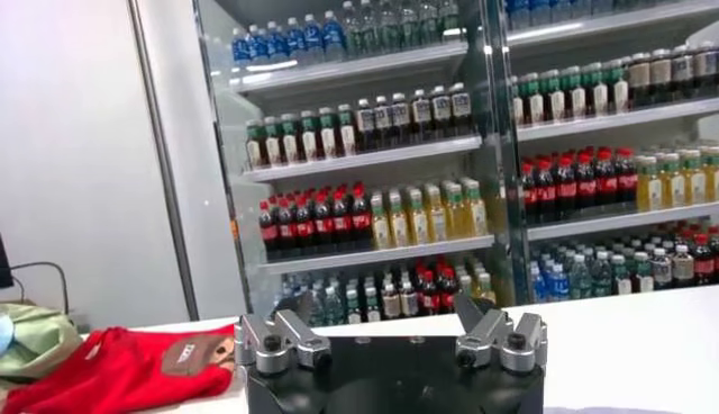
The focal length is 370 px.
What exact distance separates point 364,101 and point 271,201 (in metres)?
0.54

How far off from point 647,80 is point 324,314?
4.694 feet

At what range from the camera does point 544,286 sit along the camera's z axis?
134.7cm

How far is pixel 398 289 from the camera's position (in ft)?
4.65

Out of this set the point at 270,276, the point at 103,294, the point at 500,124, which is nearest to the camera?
the point at 500,124

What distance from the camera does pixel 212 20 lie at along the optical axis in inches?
51.56

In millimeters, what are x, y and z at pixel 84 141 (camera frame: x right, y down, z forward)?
(-1506, -392, 2010)

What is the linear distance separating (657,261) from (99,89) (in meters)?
2.67

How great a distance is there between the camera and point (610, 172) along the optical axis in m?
1.32

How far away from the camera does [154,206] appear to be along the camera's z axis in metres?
2.05

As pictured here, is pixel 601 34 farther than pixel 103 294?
No

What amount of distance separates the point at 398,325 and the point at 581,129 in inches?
44.49

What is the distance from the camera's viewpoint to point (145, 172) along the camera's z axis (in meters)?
2.02

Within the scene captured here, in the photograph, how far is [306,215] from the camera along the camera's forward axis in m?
1.40

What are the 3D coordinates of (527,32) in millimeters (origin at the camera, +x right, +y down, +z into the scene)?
(600, -645, 1315)

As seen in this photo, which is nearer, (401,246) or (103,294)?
(401,246)

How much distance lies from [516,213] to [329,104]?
35.15 inches

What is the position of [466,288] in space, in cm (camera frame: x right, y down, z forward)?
(39.9, 28.1, 137.8)

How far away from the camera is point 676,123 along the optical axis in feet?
5.20

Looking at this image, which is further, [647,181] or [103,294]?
[103,294]

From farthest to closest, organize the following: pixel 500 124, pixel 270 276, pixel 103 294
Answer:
pixel 103 294, pixel 270 276, pixel 500 124

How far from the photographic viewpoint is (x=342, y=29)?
1.36 meters

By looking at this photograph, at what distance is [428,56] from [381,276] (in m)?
0.88
